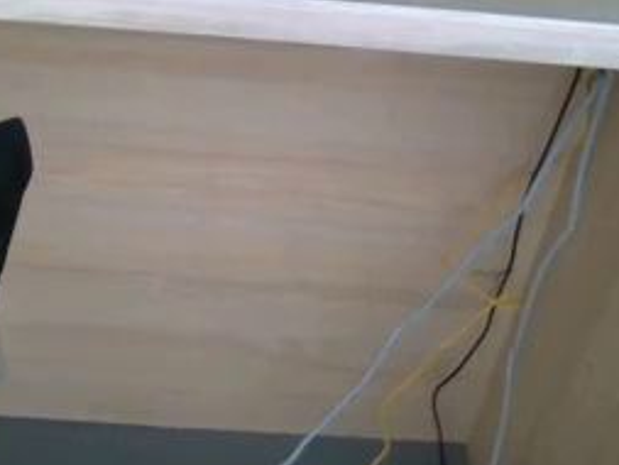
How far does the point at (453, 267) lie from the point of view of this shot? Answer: 96.7 centimetres from the camera.
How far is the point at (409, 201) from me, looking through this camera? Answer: I'd say 90.6 centimetres.
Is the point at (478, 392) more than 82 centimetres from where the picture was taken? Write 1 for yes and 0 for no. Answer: 1
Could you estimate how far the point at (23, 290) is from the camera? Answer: The camera is 100.0 centimetres from the point at (23, 290).
